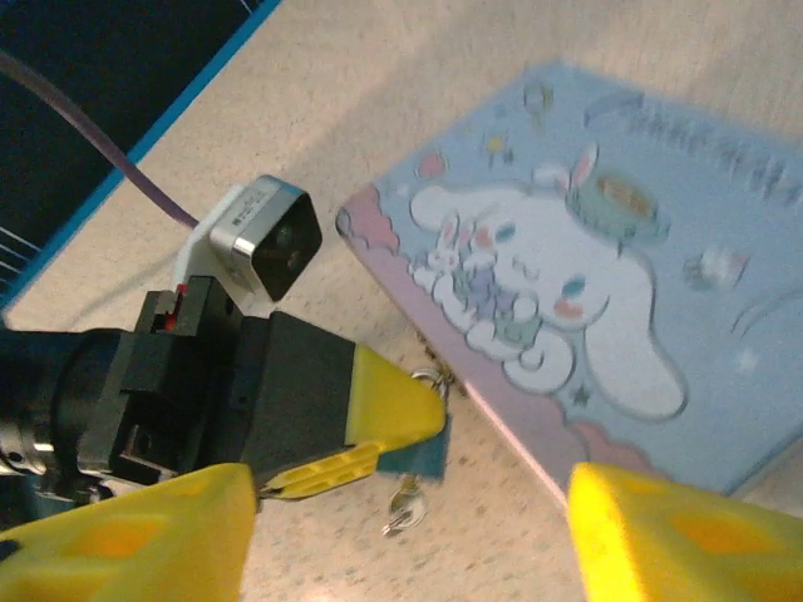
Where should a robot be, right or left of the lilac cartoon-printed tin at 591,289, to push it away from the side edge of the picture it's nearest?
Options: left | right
right
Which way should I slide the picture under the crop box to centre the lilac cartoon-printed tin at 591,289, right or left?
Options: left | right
left
